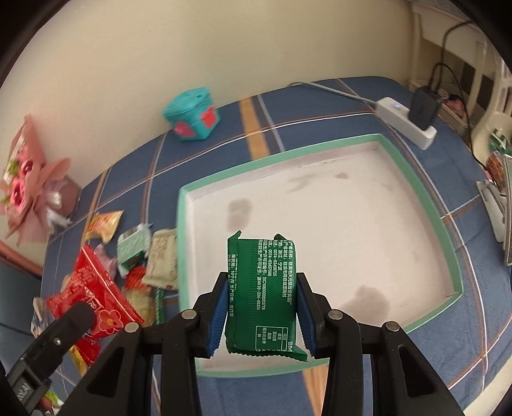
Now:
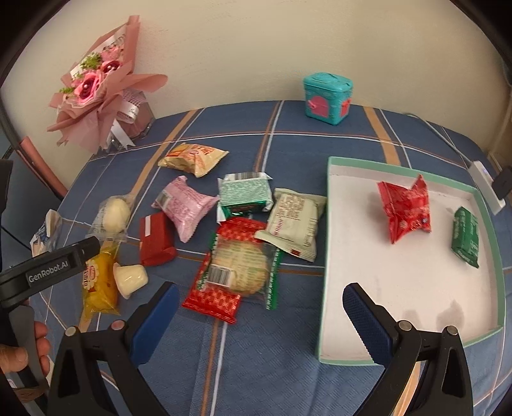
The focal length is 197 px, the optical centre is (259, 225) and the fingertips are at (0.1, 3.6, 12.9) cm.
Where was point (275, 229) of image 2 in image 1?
[151, 272]
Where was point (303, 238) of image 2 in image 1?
[168, 274]
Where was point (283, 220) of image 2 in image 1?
[155, 262]
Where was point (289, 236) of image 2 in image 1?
[160, 275]
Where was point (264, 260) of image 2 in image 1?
[146, 300]
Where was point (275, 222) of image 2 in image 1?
[151, 266]
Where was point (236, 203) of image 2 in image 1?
[126, 259]
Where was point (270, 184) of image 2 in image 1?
[151, 229]
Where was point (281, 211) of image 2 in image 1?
[153, 255]
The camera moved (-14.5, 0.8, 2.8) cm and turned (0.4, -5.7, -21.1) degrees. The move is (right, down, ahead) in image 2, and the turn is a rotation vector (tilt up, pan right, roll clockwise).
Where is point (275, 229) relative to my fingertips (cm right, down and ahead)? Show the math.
Same point in image 1: (151, 272)
Lens distortion: too large to triangulate
Depth ~ 20.2 cm
Right of the camera = (x - centre x) * depth / focal length = (275 - 259) * 20.2 / 197 = 1.6 cm
Down from the camera = (y - centre y) * depth / focal length = (229 - 225) * 20.2 / 197 = 0.4 cm
From the fingertips = (right, down, depth) - fingertips = (1.6, 0.4, 20.2) - (0.1, 3.6, 12.9) = (1.5, -3.2, 7.3) cm
Between the fingers? no
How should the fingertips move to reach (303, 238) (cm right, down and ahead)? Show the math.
Same point in image 1: (168, 274)
Lens distortion: too large to triangulate
Depth ~ 19.5 cm
Right of the camera = (x - centre x) * depth / focal length = (303 - 259) * 19.5 / 197 = 4.4 cm
Down from the camera = (y - centre y) * depth / focal length = (238 - 225) * 19.5 / 197 = 1.3 cm
From the fingertips = (right, down, depth) - fingertips = (4.4, 1.3, 19.5) - (0.1, 3.6, 12.9) = (4.3, -2.3, 6.6) cm
Between the fingers? no
